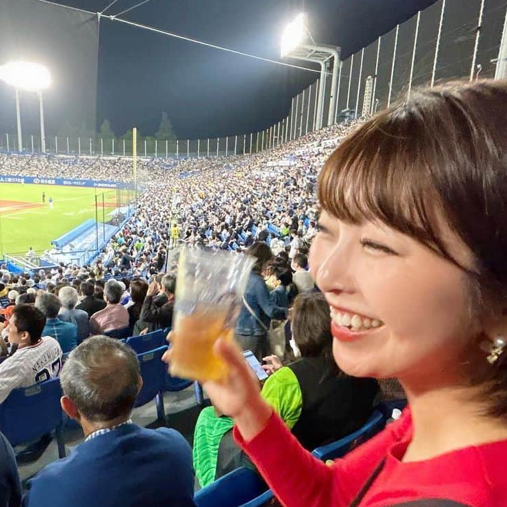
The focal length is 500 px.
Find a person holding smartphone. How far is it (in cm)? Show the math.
Position in the image: (293, 395)
Edge pixels: (196, 474), (334, 361)
Apparent size = sqrt((334 - 196)^2 + (474 - 361)^2) = 178 px
True size ≈ 66.3 cm
Depth = focal length * true size / apparent size = 500 * 66.3 / 178 = 186.2 cm
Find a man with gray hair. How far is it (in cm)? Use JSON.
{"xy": [102, 492], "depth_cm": 129.8}
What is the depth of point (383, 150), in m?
0.709
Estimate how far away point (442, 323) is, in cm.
67.1
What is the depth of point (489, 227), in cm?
65.3
